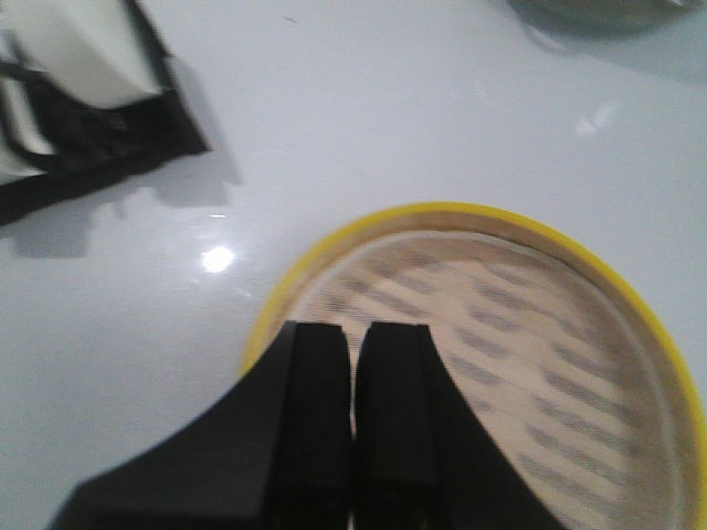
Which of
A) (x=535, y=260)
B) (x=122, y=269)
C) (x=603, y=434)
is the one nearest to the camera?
(x=603, y=434)

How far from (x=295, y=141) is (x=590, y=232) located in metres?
0.243

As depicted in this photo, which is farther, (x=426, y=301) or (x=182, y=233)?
(x=182, y=233)

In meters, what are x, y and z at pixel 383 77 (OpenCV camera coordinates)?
(0.026, -0.142, 0.473)

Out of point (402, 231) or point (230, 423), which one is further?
point (402, 231)

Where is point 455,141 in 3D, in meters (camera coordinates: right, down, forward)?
(0.083, -0.081, 0.446)

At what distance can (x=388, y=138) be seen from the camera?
450 millimetres

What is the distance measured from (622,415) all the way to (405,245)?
0.146m

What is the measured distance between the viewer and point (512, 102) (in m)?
0.457

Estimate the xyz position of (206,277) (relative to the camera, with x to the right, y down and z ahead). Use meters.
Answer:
(-0.113, 0.028, 0.411)

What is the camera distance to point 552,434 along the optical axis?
290mm

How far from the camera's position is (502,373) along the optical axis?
0.305 m

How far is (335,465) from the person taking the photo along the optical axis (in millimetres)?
75

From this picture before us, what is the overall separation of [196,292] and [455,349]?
7.96 inches

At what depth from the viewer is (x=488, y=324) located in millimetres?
316

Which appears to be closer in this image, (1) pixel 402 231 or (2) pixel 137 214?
(1) pixel 402 231

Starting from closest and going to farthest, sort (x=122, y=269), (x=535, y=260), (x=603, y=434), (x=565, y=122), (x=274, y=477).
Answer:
(x=274, y=477) < (x=603, y=434) < (x=535, y=260) < (x=122, y=269) < (x=565, y=122)

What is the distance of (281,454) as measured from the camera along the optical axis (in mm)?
76

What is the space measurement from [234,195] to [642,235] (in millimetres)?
314

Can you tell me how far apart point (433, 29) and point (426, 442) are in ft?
1.536

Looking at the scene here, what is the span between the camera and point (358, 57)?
482 millimetres

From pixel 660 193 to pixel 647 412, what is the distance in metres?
0.205

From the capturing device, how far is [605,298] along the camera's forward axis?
0.293 m
